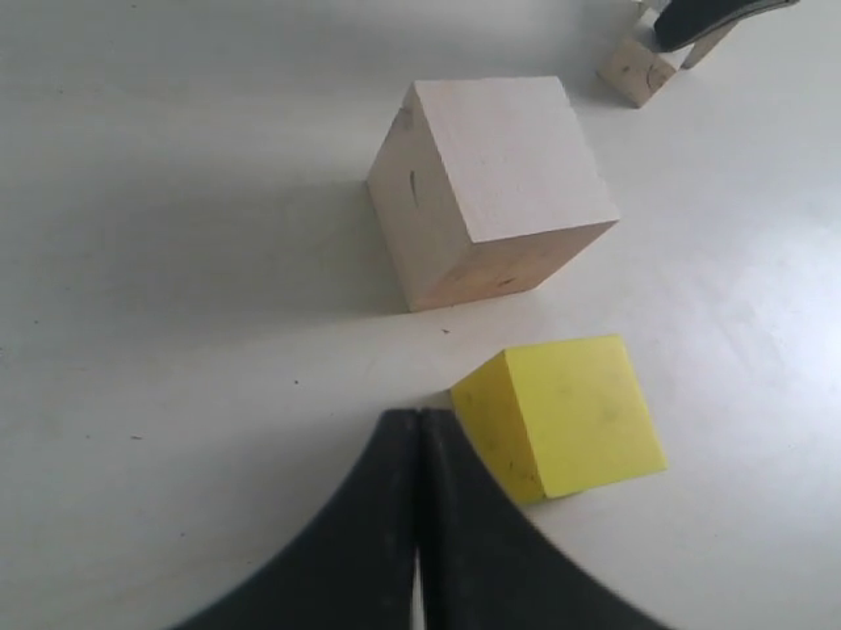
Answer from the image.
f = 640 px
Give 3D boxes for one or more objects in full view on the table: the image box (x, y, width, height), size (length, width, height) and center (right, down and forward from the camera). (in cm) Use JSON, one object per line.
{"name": "wooden cube", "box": [368, 77, 251, 233], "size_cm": [8.1, 7.9, 8.1], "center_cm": [2.9, -5.5, 31.7]}

